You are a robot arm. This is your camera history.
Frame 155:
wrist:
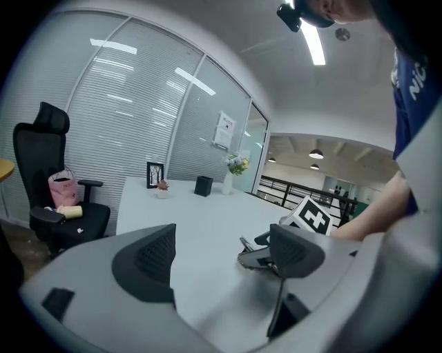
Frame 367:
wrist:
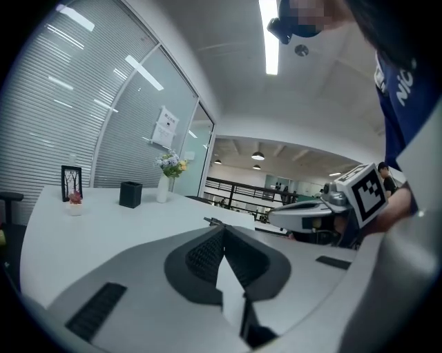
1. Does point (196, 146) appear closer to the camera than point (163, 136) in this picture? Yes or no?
no
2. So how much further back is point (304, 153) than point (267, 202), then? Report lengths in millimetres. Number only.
760
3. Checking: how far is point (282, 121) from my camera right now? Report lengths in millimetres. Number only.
2108
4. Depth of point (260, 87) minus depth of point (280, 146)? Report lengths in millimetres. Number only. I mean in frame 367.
-1724
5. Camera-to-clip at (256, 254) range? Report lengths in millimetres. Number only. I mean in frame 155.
182
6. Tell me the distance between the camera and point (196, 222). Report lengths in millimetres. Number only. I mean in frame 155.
347
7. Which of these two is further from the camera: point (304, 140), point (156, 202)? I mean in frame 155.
point (304, 140)
